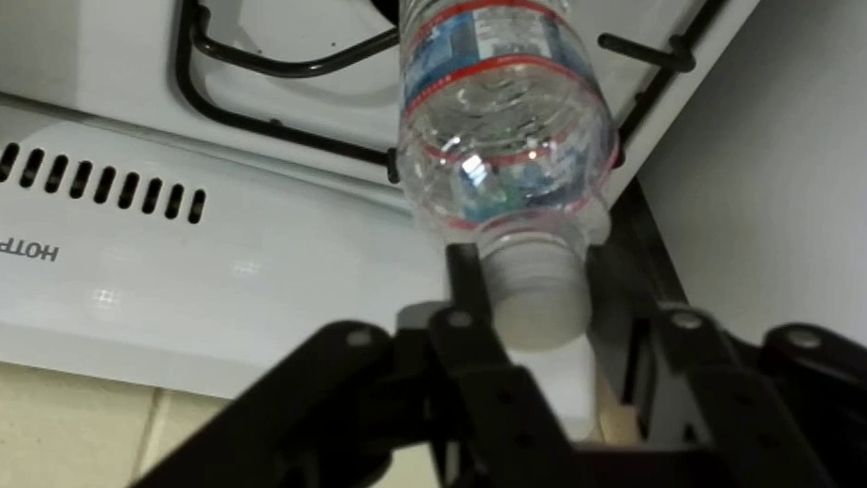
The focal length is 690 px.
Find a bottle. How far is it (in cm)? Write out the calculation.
Pixel: (506, 150)
Edges: (401, 121), (606, 106)
Size in the image = √((606 - 401)² + (121 - 106)²) = 206 px
Real size ≈ 5.7 cm
Depth = focal length · real size / size in the image = 690 · 5.7 / 206 = 19.1 cm
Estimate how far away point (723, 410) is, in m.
0.094
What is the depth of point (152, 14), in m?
0.308
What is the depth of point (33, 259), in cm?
30.3
